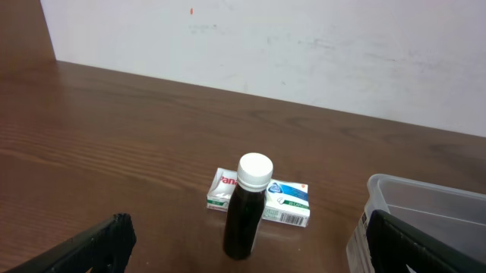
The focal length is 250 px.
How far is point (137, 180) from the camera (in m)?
0.329
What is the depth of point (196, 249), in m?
0.257
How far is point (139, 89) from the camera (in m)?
0.564
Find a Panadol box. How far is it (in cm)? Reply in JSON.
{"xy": [287, 208], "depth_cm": 28.1}
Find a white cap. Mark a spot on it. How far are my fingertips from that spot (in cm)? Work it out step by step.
Where the fingertips would meet: pixel (241, 224), depth ~ 9.5 cm
White cap: pixel (255, 167), depth ~ 20.9 cm
Forward = object depth - fingertip depth = 20.9 - 9.5 = 11.4 cm
Right of the fingertips ~ 1.1 cm
Down from the fingertips ~ -0.8 cm
Distance = sqrt(forward**2 + right**2 + down**2) = sqrt(11.4**2 + 1.1**2 + (-0.8)**2) = 11.5 cm
